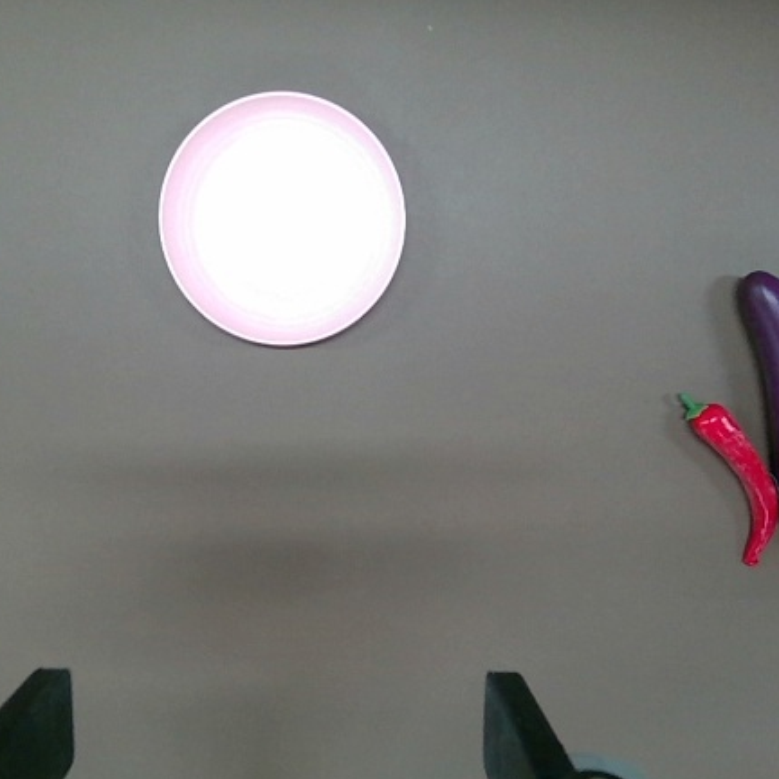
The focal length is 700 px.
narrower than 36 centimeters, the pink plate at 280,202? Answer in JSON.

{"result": true}

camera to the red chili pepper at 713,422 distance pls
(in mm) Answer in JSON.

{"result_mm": 590}

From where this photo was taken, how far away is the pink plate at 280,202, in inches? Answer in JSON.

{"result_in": 22.5}

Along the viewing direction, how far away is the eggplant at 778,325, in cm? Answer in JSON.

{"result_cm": 56.3}

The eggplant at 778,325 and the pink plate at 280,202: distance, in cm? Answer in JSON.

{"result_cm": 41.7}

